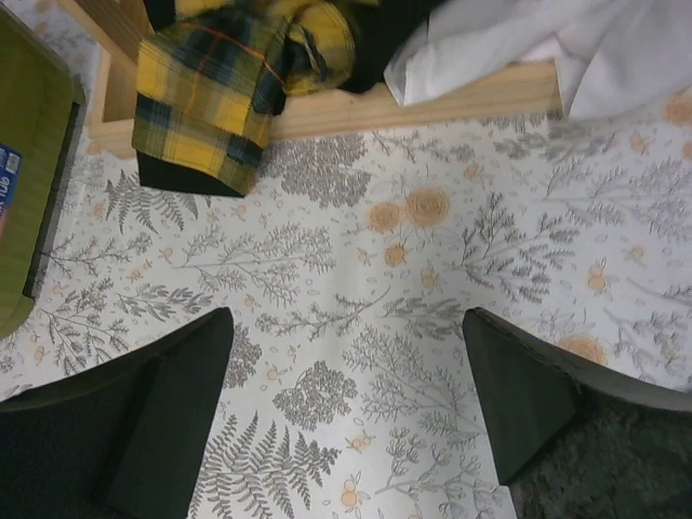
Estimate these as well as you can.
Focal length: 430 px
Prompt: What's the camera's distance to the surface at 319,489?
Response: 352mm.

Prompt: Quick one: depth of the surface at 227,218?
Response: 432mm.

Prompt: Find the depth of the surface at 302,303.
Response: 395mm.

Prompt: How far does the surface at 85,117 lie from the point of view of this shot?
Response: 501mm.

Prompt: Find out if the surface at 148,24 is farther than 820mm from the camera
Write 1 for yes and 0 for no.
Response: 0

Prompt: Say the depth of the surface at 135,147.
Response: 402mm.

Prompt: Compute the depth of the surface at 655,134 in camera coordinates.
Response: 371mm.

